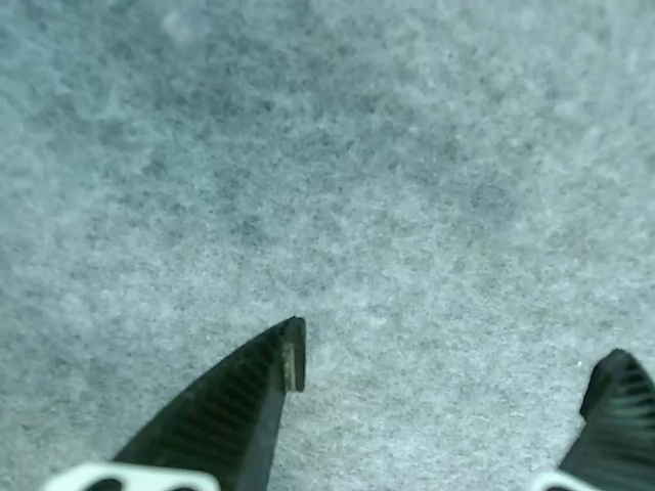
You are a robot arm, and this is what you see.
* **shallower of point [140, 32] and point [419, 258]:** point [140, 32]
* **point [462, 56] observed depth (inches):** 4.7
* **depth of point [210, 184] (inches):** 5.2
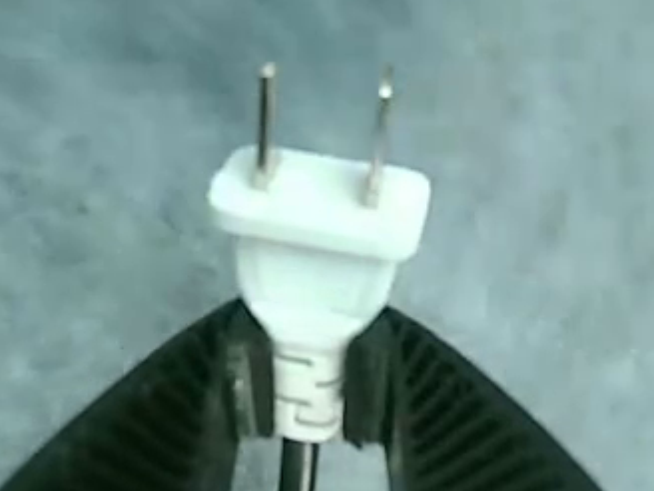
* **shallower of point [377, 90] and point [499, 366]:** point [377, 90]
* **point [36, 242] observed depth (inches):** 6.4
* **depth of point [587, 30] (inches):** 5.7
